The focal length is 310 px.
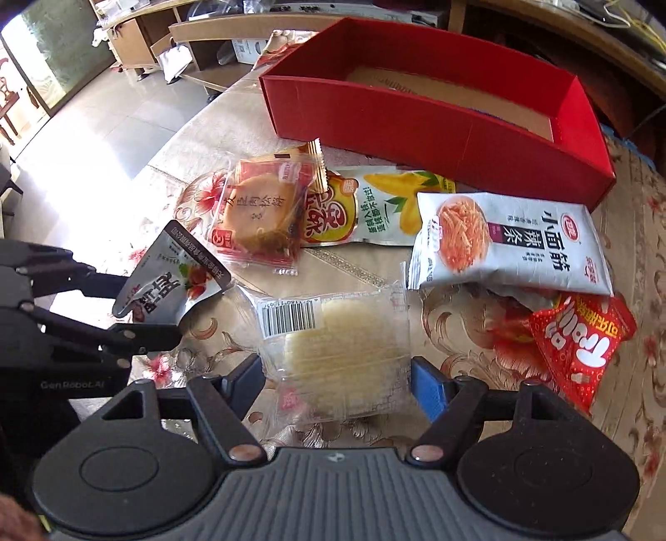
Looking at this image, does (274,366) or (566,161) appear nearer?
(274,366)

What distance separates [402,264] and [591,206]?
0.160m

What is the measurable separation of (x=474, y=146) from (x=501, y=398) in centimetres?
17.6

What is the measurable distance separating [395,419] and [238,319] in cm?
11.6

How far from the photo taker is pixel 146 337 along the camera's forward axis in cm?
14.9

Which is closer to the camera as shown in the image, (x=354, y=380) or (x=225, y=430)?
(x=225, y=430)

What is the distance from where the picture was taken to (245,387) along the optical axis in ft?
0.356

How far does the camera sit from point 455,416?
2.76 inches

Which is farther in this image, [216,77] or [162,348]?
[216,77]

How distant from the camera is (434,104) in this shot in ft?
0.557

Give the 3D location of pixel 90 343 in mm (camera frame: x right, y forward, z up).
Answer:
(-116, 110, -25)

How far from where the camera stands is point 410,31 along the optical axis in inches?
9.87

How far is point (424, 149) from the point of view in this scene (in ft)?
0.688

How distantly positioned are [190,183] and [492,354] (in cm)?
27.9

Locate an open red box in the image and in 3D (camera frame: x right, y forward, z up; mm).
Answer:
[416,124], at (57, 192, 117)

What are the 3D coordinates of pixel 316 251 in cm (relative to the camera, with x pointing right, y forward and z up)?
(-1.4, 21.0, 2.6)

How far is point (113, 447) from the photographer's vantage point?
0.047 metres

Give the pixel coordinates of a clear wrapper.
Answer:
(333, 345)

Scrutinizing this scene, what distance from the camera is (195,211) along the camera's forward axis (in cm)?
23.4
